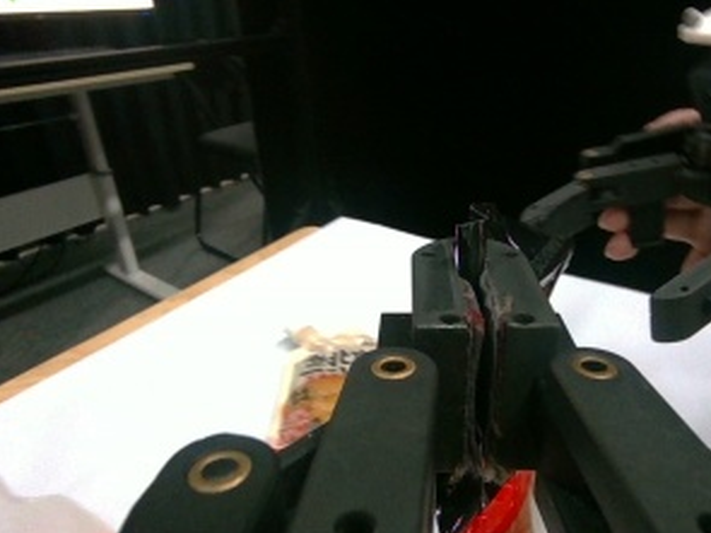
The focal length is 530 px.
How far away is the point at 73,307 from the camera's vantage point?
6.002ft

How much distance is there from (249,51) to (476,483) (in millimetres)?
1499

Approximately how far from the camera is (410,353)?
75 mm

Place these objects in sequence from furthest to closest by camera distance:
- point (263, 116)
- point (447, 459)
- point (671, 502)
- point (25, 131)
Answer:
point (25, 131)
point (263, 116)
point (447, 459)
point (671, 502)

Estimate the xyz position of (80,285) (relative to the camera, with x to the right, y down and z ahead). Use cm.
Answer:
(-95.8, 6.9, 195.6)

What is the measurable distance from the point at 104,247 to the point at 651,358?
218.9 centimetres

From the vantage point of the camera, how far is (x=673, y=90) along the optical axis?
0.94 m

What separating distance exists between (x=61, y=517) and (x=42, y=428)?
0.15 metres

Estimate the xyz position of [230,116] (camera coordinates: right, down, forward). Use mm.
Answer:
(-595, -721, 2612)

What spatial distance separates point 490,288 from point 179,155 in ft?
8.52

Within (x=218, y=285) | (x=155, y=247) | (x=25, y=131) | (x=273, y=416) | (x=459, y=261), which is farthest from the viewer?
(x=155, y=247)

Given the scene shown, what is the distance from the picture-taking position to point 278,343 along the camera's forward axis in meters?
0.51

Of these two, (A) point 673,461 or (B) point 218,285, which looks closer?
(A) point 673,461

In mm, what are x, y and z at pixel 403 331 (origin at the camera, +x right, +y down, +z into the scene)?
(8, 11, 88)

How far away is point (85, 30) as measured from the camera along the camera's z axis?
2.00 meters

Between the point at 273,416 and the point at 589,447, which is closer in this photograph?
the point at 589,447

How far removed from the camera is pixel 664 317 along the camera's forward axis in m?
0.18

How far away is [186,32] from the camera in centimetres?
234.0

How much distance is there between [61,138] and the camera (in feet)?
6.07

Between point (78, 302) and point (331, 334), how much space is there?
1.63 m

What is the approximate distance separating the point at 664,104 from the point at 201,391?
980 millimetres

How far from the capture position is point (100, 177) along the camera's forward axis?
5.715 ft

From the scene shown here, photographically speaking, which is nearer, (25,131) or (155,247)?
(25,131)
